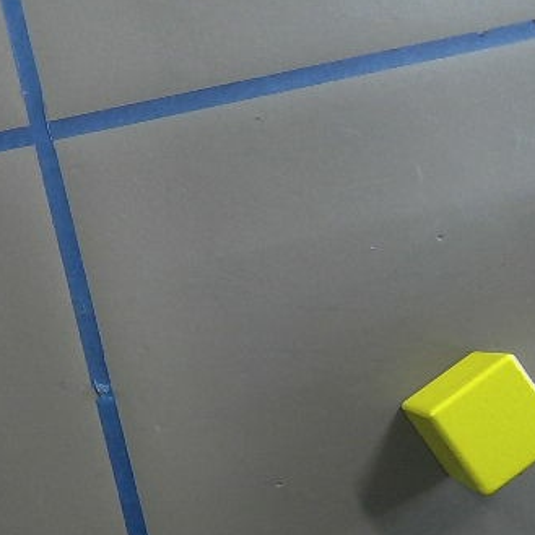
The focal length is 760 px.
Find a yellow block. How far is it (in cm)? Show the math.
Pixel: (485, 418)
Endpoints: (448, 369), (521, 470)
Span in pixels = √((521 − 448)² + (470 − 369)²) = 125 px
Actual span ≈ 6.1 cm
Depth = focal length × actual span ÷ span in pixels = 760 × 6.1 ÷ 125 = 37.1 cm
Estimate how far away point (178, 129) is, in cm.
38.5
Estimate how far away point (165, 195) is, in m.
0.385
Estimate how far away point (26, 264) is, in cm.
38.1
